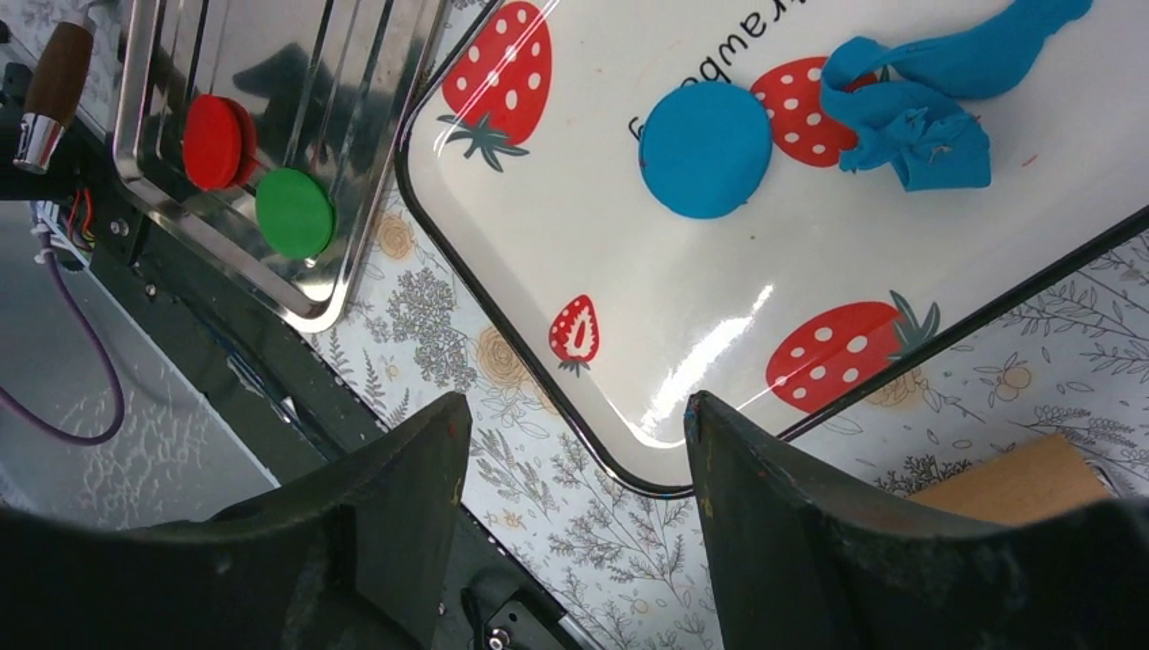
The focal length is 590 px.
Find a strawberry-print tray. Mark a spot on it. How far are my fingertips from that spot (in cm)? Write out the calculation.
Where the fingertips would meet: pixel (576, 403), depth ≈ 14.9 cm
Strawberry-print tray: pixel (763, 305), depth ≈ 28.8 cm
Forward = object depth − fingertip depth = 28.8 − 14.9 = 13.9 cm
Right of the fingertips ≈ 9.1 cm
Down from the fingertips ≈ -3.1 cm
Total distance = √(forward² + right² + down²) = √(13.9² + 9.1² + (-3.1)²) = 16.9 cm
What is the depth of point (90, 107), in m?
0.481
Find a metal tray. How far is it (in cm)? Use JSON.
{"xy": [321, 64], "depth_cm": 37.2}
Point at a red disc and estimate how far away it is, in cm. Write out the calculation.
Position in the image: (213, 141)
Edge pixels: (212, 95), (212, 188)
Size in pixels = 188 − 95 = 93 px
Real size ≈ 6.4 cm
Distance from the camera = focal length × real size ÷ size in pixels = 590 × 6.4 ÷ 93 = 40.6 cm
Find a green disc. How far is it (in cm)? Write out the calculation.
Position in the image: (293, 206)
Edge pixels: (294, 169), (294, 257)
Size in pixels = 257 − 169 = 88 px
Real size ≈ 5.9 cm
Distance from the camera = focal length × real size ÷ size in pixels = 590 × 5.9 ÷ 88 = 39.6 cm
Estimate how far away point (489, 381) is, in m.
0.367
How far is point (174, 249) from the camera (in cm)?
46.7
